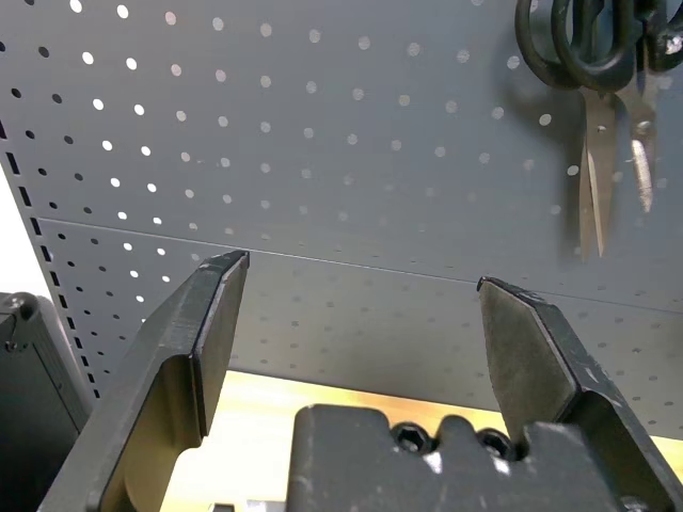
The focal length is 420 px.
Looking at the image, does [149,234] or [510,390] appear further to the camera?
[149,234]

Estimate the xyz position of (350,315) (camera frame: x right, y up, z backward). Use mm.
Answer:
(6, -37, -280)

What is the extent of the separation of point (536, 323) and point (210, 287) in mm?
75

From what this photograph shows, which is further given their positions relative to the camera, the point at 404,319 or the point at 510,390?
the point at 404,319

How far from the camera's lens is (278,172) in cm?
23.1

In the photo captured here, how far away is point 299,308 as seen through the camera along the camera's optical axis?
0.283 meters

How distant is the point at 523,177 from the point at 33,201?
29.1 cm

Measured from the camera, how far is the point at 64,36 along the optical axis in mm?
206

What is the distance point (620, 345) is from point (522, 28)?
0.206m

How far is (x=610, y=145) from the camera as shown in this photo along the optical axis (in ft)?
0.642

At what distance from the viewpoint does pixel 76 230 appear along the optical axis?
0.272 metres

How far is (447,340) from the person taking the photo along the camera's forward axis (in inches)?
11.10

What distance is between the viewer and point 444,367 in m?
0.296

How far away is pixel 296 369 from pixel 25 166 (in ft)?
0.713

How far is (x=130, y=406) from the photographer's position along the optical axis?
0.070m

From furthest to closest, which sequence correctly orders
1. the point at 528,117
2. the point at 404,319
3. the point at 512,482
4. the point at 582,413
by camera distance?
the point at 404,319, the point at 528,117, the point at 582,413, the point at 512,482

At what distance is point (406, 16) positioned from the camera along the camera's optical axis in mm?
182

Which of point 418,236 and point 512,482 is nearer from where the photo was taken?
point 512,482

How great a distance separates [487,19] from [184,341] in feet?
0.588

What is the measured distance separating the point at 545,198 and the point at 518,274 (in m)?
0.049

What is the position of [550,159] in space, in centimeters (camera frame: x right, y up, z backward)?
(10.4, 4.9, -20.8)

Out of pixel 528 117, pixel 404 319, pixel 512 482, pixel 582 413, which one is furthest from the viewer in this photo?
pixel 404 319

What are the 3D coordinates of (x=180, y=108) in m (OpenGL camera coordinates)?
(-0.083, 0.078, -0.218)
